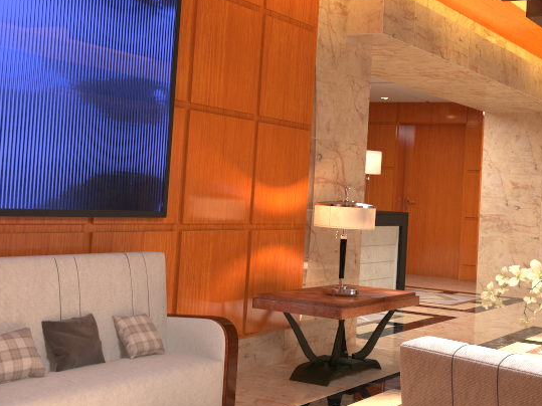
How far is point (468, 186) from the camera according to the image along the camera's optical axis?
14.8 m

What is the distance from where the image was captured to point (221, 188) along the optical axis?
247 inches

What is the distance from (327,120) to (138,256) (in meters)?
2.78

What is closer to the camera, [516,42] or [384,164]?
[516,42]

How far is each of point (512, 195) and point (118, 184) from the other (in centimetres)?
895

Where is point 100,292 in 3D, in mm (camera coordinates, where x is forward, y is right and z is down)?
(4921, -908, 476)

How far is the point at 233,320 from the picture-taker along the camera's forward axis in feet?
21.3

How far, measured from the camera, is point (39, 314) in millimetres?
4576

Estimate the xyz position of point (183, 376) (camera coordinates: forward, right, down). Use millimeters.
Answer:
(4855, -456, 913)

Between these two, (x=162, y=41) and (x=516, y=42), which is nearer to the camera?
(x=162, y=41)

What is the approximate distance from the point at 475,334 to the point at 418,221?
6778 millimetres

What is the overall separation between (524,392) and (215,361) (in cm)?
319

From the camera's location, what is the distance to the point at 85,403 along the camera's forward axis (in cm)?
427

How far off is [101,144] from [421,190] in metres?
11.1

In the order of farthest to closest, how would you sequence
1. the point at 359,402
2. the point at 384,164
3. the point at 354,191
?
the point at 384,164 > the point at 354,191 > the point at 359,402

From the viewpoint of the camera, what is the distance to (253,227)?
666cm

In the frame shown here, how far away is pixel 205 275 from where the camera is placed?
6.18 meters

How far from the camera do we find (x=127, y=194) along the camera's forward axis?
213 inches

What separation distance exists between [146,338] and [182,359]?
0.23 metres

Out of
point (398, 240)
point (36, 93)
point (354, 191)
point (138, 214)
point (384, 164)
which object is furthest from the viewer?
point (384, 164)

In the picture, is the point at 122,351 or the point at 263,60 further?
the point at 263,60

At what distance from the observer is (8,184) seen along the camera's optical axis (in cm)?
468

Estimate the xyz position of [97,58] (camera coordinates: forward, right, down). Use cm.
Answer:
(513, -98, -82)
